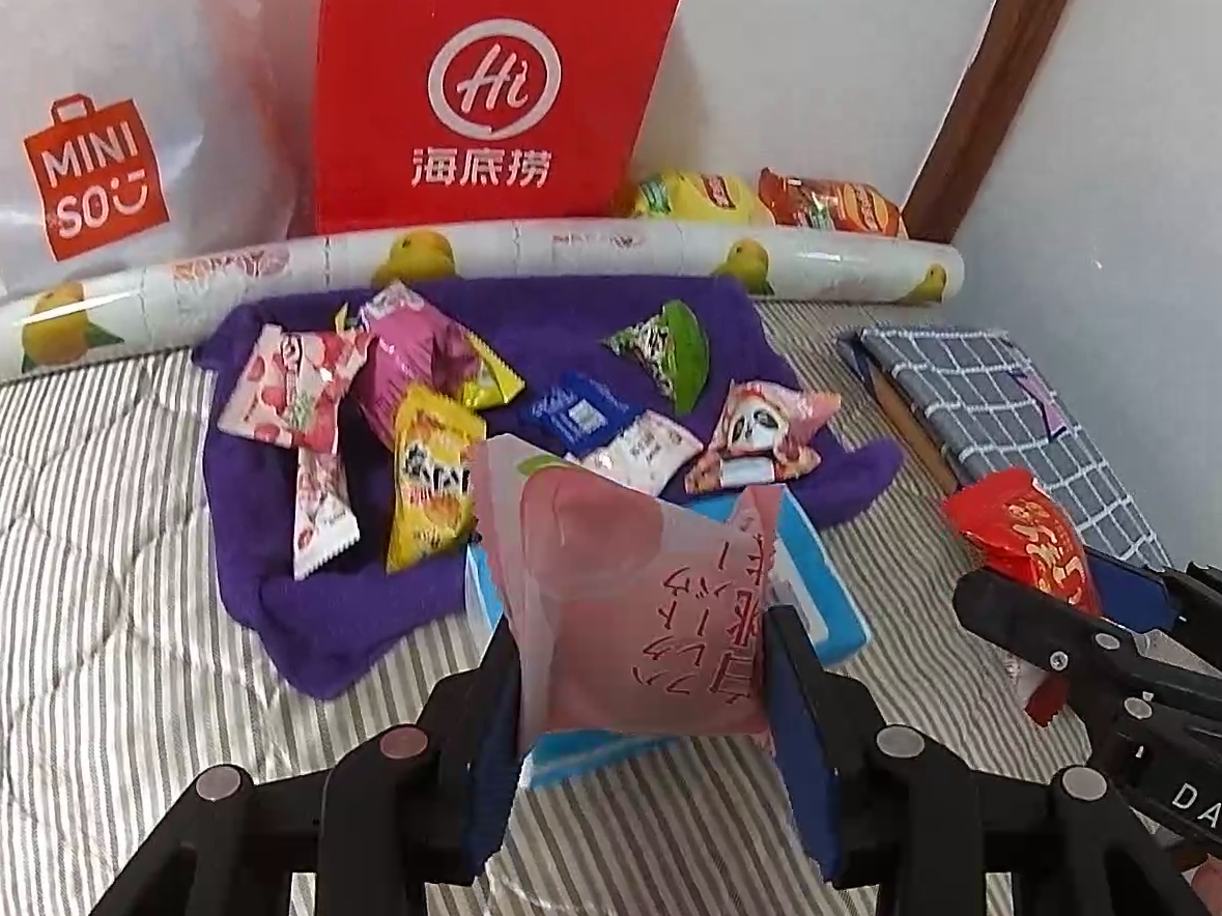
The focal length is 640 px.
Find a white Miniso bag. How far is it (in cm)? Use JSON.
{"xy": [173, 97], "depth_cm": 23.0}
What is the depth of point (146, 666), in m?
0.210
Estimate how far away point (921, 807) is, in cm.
6.5
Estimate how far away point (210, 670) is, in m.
0.222
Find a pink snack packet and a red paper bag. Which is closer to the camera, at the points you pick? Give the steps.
Pink snack packet: pixel (634, 602), depth ≈ 10.4 cm
Red paper bag: pixel (490, 41), depth ≈ 31.6 cm
Comparison: 10.4 < 31.6
Closer: pink snack packet
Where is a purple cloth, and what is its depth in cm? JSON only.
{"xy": [323, 626], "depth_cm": 22.7}
